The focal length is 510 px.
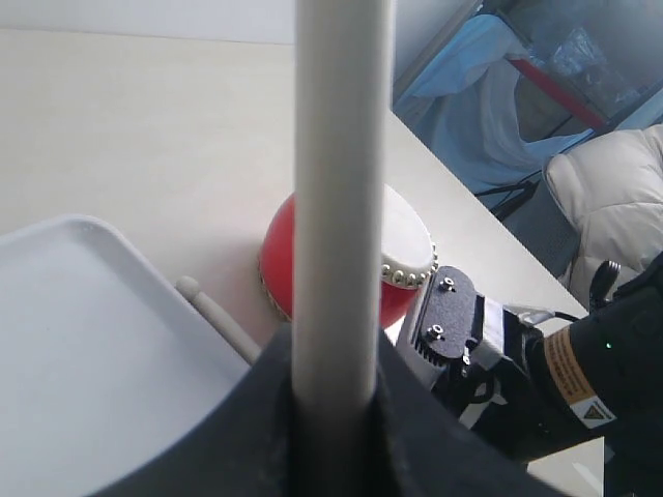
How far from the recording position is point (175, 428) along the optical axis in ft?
0.990

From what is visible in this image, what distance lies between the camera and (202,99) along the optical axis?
554mm

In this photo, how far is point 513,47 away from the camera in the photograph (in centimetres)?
161.5

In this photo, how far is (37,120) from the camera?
39.3 centimetres

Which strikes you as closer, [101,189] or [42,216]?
[42,216]

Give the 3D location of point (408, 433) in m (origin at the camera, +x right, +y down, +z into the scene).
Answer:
(0.011, 0.030, 0.074)

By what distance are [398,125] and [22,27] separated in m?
0.580

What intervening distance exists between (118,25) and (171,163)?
0.188 meters

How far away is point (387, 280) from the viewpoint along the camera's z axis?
36.6 centimetres

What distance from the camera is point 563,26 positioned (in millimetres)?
1554

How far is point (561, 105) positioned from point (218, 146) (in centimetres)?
156.4

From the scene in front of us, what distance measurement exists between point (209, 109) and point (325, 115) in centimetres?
50.9

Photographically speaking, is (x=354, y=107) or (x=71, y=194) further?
(x=71, y=194)

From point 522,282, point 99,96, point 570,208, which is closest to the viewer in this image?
point 99,96

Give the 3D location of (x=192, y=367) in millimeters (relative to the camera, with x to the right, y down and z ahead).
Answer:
(-89, 92, 334)

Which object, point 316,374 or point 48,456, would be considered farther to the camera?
point 48,456

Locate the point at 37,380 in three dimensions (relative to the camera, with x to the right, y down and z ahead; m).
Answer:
(-0.155, 0.082, 0.274)

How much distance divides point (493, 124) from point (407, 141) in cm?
108.4

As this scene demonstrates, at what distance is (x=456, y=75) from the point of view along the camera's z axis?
169.1 cm

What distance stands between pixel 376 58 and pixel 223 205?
402 mm

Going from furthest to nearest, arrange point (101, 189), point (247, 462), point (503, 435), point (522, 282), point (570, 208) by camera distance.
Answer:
point (570, 208), point (522, 282), point (101, 189), point (503, 435), point (247, 462)

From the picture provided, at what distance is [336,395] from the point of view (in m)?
0.080

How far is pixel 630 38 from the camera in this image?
153.1cm
